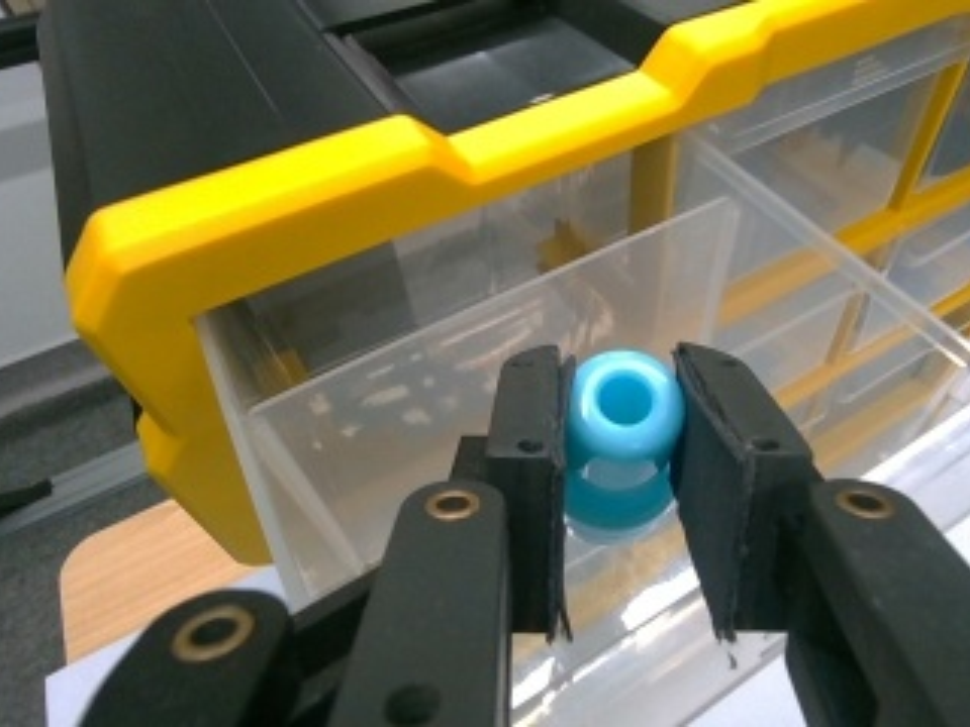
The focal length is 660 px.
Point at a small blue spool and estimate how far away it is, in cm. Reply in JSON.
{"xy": [625, 395], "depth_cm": 9.9}
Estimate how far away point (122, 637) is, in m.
0.404
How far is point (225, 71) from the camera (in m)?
0.150
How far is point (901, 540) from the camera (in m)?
0.064
